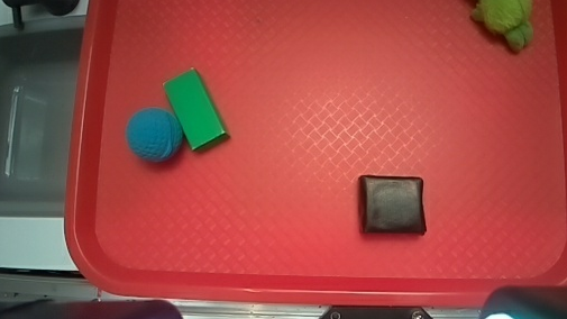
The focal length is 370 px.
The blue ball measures 4 cm across.
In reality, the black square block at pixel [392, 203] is 5 cm wide.
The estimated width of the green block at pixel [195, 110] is 3 cm.
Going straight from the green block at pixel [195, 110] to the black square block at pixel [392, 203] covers 17 cm.
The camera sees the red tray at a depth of 32 cm.
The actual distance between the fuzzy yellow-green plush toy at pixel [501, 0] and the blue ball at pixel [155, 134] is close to 30 cm.
